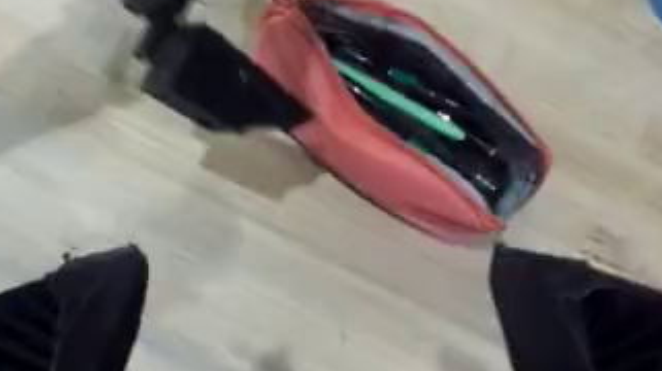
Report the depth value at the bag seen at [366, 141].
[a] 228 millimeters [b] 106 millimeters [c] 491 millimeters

c

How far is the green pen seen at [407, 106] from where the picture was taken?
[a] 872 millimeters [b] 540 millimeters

b

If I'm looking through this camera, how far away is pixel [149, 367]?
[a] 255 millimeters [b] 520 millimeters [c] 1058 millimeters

b

